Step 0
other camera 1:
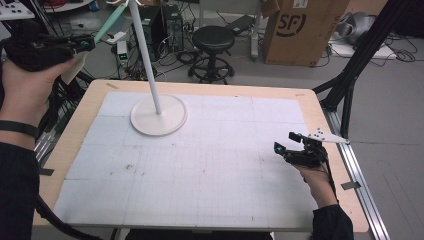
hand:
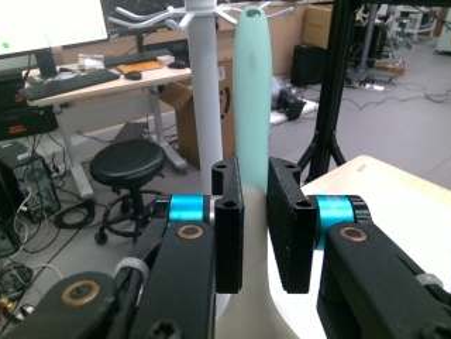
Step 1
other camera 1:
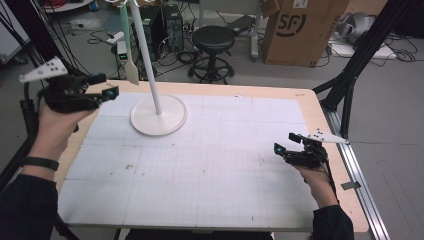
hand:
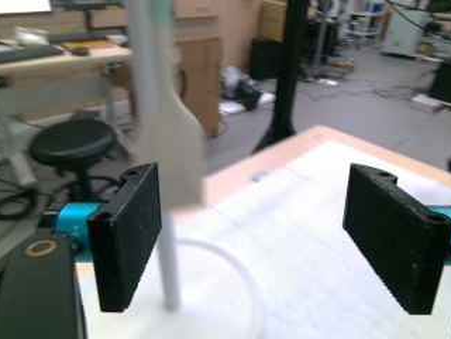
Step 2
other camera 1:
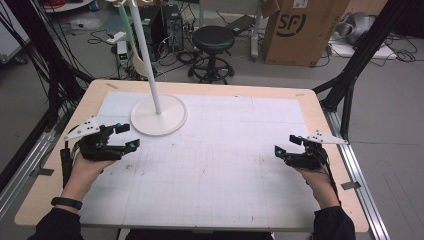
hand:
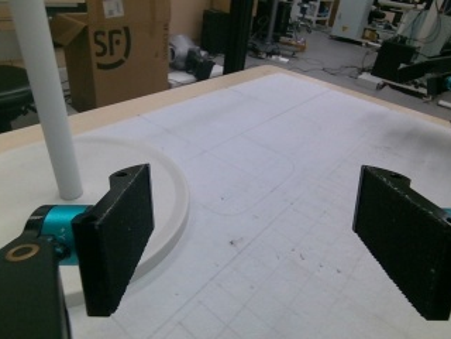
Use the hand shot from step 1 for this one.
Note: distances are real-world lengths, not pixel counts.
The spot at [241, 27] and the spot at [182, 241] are 3.22 meters apart.
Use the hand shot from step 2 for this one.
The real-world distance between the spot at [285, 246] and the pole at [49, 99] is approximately 0.21 meters.
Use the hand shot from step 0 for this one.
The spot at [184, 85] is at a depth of 1.77 meters.
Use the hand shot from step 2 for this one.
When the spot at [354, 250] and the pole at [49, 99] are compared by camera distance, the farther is the spot at [354, 250].
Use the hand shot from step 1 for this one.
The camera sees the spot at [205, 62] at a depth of 1.85 meters.
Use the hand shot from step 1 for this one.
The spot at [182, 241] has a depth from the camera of 0.43 meters.
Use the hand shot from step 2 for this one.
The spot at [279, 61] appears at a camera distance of 3.50 meters.
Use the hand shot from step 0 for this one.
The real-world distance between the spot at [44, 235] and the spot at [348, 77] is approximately 3.33 meters.
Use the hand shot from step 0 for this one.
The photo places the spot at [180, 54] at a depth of 1.99 meters.
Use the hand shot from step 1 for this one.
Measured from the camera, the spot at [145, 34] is 0.20 meters away.
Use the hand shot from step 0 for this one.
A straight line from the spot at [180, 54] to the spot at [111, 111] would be 0.58 meters long.
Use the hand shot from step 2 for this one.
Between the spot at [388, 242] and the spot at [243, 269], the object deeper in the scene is the spot at [243, 269].
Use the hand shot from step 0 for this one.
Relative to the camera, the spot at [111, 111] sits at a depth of 1.93 meters.
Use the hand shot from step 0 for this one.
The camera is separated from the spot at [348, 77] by 3.48 meters.
